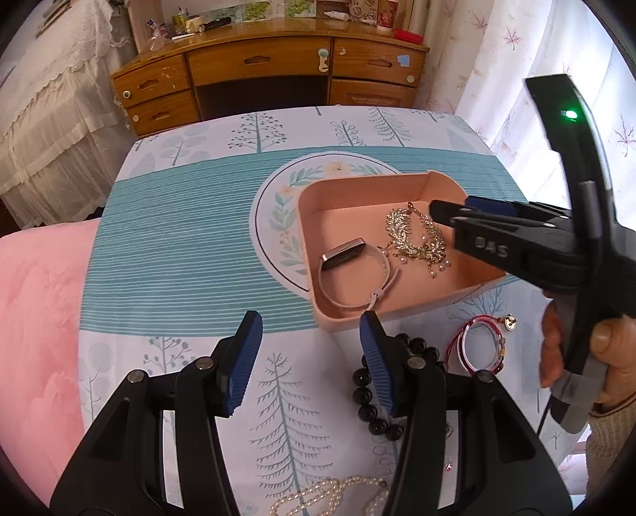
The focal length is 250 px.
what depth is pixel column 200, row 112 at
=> 77.6 centimeters
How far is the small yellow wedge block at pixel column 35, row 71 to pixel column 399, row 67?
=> I don't see a small yellow wedge block.
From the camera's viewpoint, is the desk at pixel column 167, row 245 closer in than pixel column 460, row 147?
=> yes
